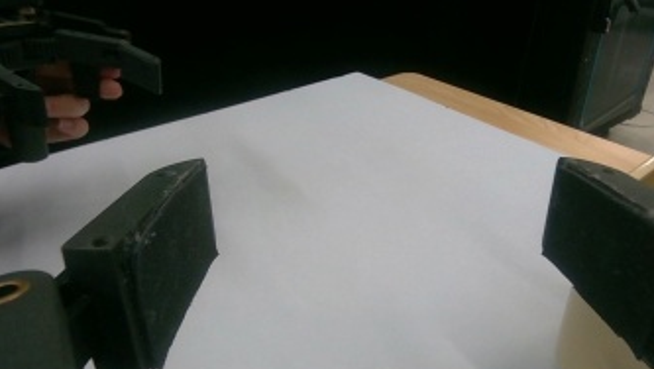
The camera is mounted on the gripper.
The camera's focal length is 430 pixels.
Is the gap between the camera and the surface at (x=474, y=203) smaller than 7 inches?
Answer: No.
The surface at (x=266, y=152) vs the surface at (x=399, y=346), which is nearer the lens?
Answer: It's the surface at (x=399, y=346).
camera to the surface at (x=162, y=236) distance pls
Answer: Somewhere near 3.0 inches.
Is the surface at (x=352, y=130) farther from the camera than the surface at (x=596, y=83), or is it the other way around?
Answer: That would be the surface at (x=596, y=83).
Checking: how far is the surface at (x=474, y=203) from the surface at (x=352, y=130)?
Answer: I'd say 7.5 inches.
